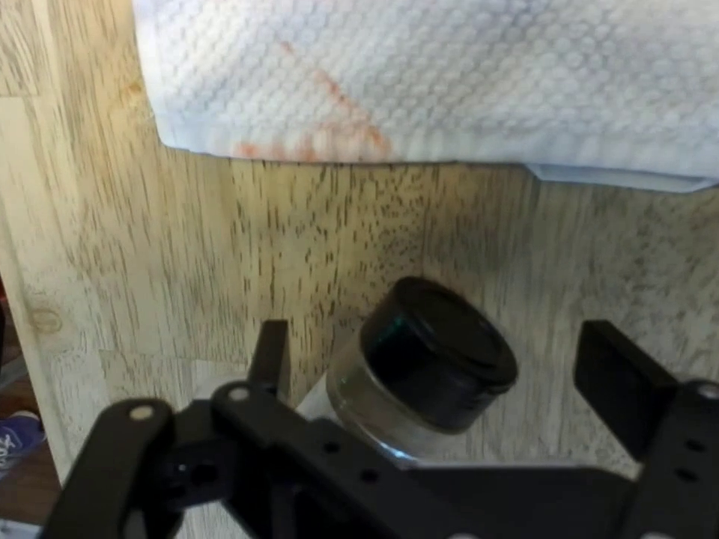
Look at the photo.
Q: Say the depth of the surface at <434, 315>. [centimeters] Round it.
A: It's roughly 16 cm from the lens.
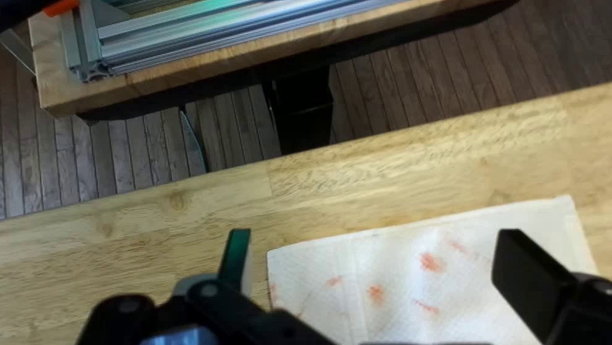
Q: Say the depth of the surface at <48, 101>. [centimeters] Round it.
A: It's roughly 50 cm from the lens.
